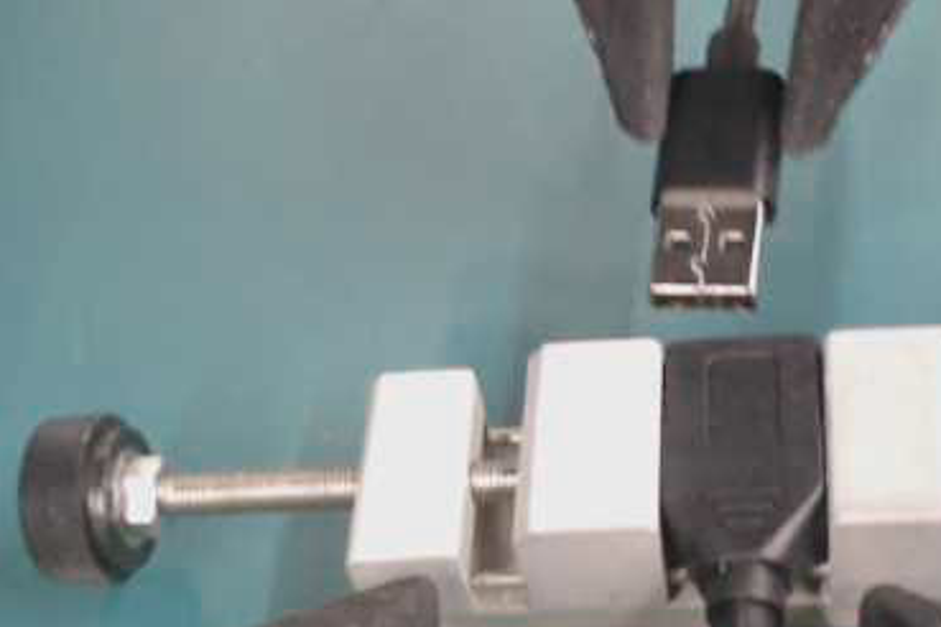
What is the longest dimension of the white block at (590, 465)? Round it.
3 centimeters.
